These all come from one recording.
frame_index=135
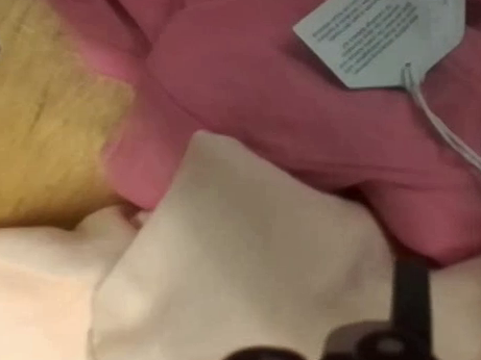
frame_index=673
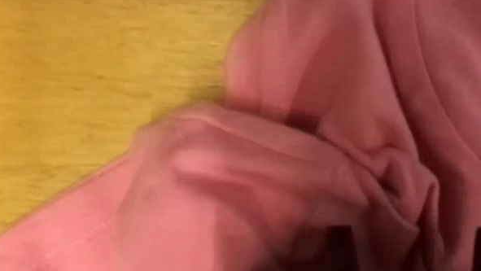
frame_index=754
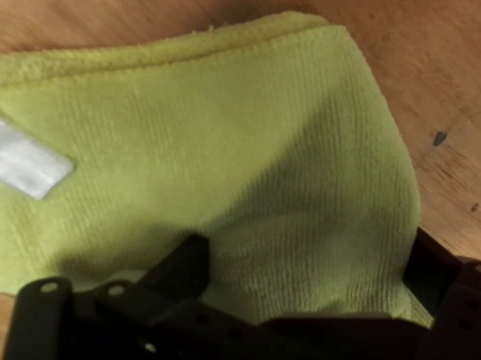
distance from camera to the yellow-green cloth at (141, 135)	5.0 inches.
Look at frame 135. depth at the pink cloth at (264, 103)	8.7 inches.
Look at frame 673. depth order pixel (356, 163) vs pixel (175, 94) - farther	Pixel (175, 94).
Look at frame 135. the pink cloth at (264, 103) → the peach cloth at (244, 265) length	1.9 inches.
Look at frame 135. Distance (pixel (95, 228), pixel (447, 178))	4.9 inches.
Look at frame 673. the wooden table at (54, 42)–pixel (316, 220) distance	4.2 inches.
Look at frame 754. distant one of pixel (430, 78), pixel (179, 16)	Pixel (430, 78).
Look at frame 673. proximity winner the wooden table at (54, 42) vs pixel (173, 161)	Pixel (173, 161).
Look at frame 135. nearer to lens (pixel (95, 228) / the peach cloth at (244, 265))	The peach cloth at (244, 265).
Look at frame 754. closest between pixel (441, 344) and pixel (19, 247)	Pixel (441, 344).
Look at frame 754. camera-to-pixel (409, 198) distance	5.5 inches.
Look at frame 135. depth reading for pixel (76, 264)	10.6 inches.
